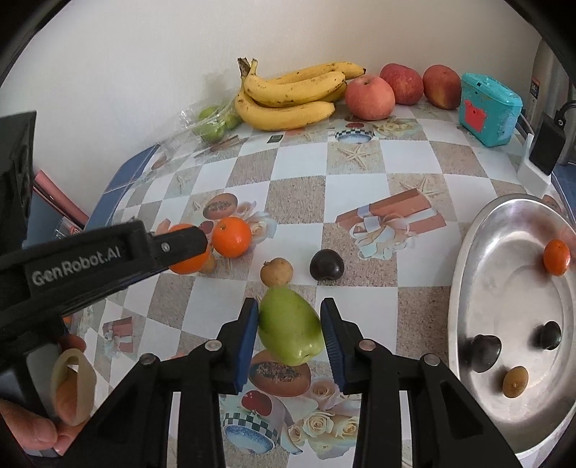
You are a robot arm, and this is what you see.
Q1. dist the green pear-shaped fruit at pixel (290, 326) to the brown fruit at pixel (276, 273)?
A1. 2.6 inches.

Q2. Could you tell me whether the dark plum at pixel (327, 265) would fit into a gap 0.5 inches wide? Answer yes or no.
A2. No.

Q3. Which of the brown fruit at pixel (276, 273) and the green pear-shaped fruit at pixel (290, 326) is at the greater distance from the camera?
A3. The brown fruit.

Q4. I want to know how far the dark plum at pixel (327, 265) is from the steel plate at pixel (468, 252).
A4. 4.3 inches.

